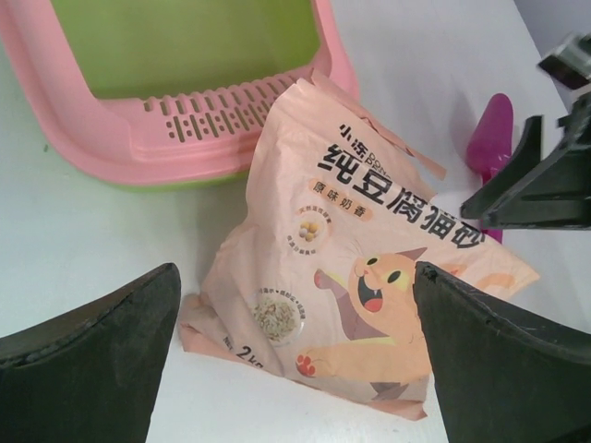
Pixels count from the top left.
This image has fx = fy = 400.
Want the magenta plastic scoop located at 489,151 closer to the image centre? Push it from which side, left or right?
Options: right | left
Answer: right
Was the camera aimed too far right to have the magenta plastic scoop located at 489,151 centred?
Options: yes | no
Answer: no
